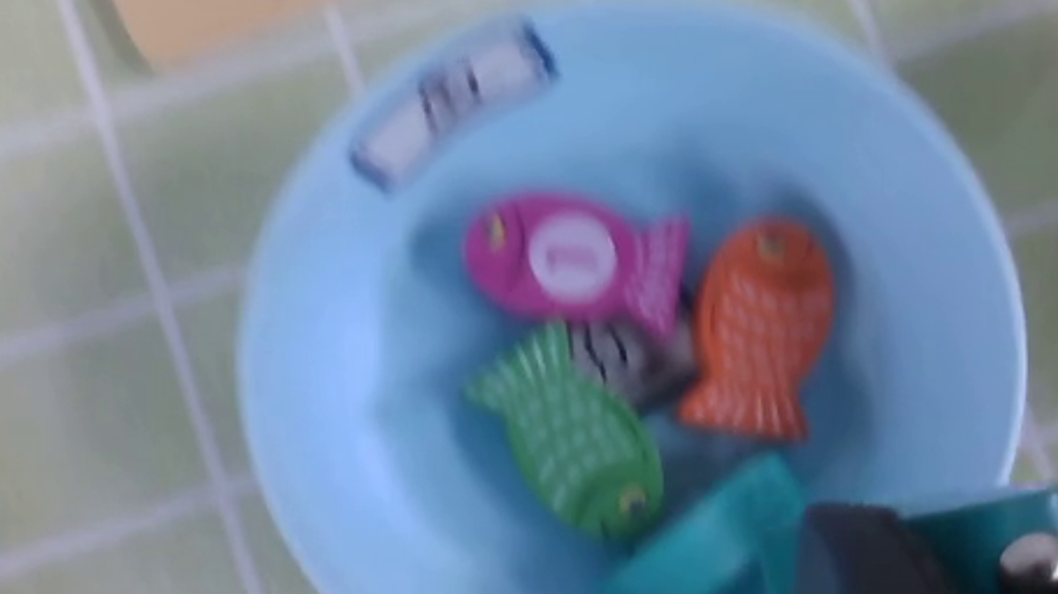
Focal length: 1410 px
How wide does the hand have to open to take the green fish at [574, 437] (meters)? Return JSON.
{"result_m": 0.022}
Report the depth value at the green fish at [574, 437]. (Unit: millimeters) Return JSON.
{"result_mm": 241}
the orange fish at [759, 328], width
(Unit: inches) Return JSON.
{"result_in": 0.9}
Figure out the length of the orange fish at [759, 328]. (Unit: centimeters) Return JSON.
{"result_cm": 3.9}
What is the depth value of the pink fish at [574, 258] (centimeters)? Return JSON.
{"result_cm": 24.7}
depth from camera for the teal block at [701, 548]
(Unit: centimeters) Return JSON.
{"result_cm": 23.1}
